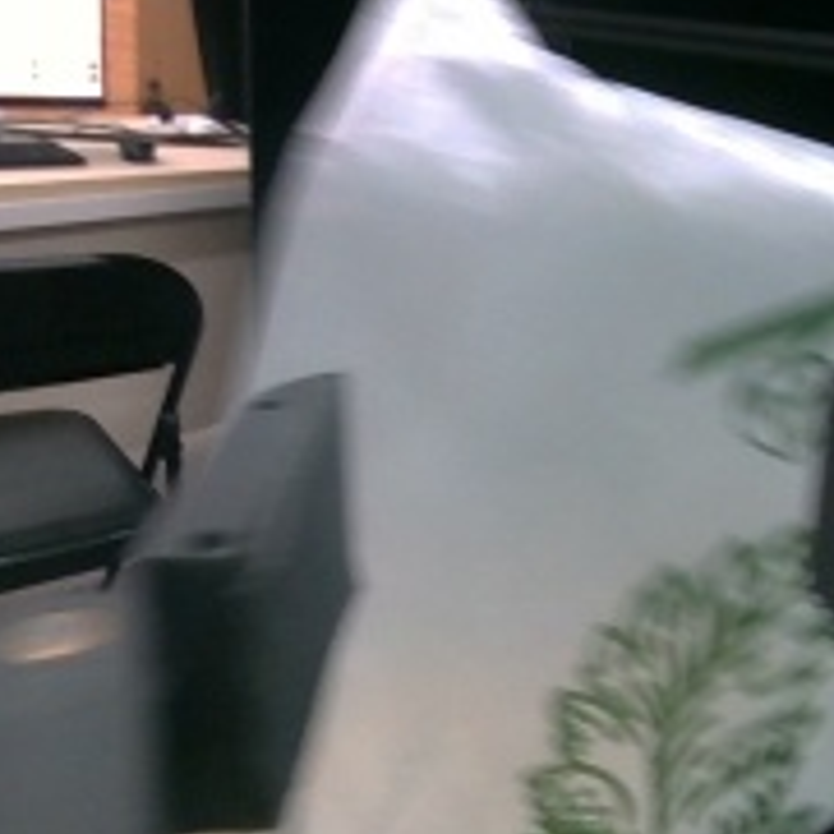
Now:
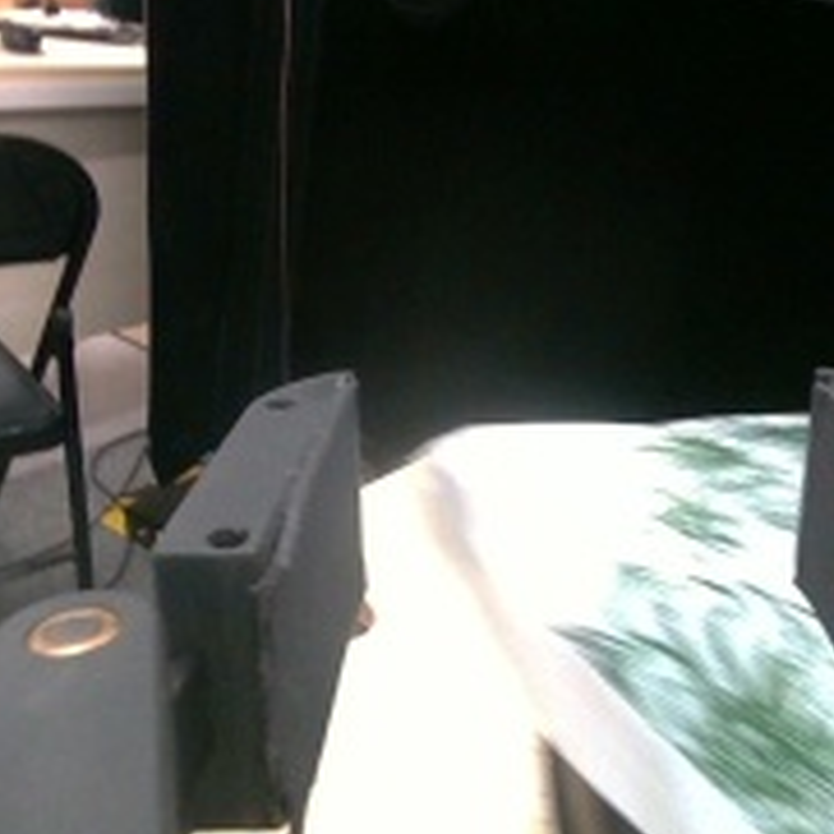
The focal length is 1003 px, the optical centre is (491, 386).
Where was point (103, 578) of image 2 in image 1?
hidden
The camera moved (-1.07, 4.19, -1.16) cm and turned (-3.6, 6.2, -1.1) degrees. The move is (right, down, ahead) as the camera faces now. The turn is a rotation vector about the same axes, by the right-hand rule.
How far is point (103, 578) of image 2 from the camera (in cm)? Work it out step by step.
Same point in image 1: hidden, so can't triangulate
Estimated depth ≈ 162.8 cm
